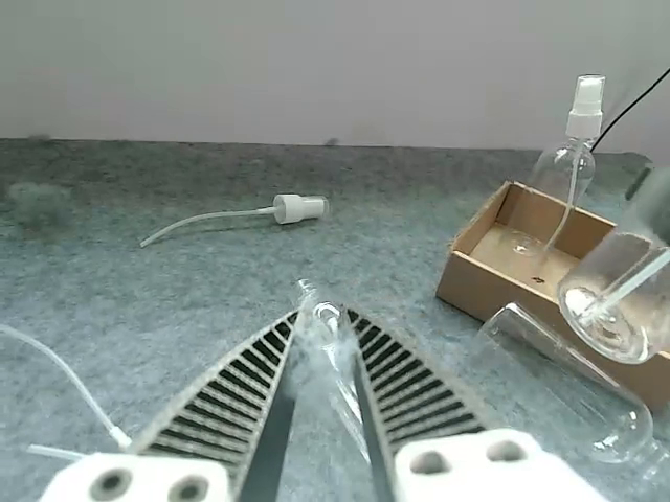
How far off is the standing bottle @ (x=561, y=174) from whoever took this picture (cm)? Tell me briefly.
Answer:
Depth: 36.7 cm.
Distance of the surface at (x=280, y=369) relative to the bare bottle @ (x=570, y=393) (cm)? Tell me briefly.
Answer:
I get 23.0 cm.
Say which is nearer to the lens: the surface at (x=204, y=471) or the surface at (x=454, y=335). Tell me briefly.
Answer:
I'd say the surface at (x=204, y=471).
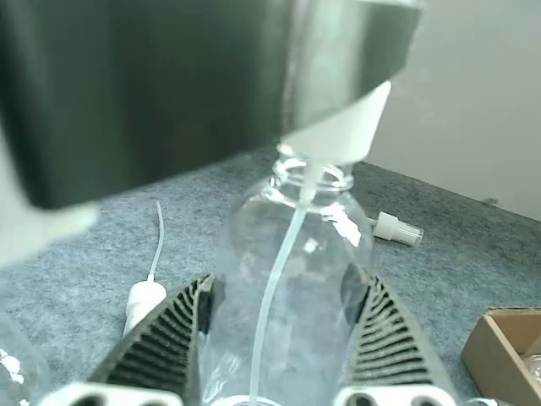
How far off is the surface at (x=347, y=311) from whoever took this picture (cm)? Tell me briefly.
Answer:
Depth: 10.6 cm.
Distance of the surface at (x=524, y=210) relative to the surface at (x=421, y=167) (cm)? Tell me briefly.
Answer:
I get 11.6 cm.
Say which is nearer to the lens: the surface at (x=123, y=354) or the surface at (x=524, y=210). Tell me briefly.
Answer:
I'd say the surface at (x=123, y=354).
